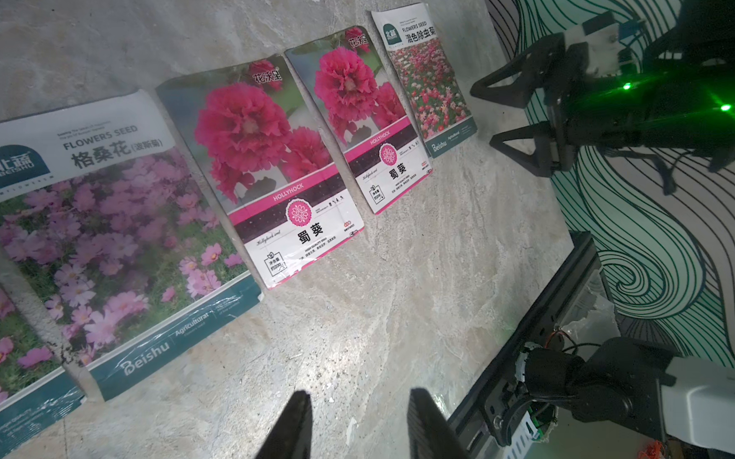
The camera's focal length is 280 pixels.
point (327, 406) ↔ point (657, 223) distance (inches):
23.2
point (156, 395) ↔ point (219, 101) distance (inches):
8.5
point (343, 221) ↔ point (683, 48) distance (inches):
12.0
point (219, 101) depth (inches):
9.3
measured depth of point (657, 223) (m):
0.482
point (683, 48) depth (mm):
233
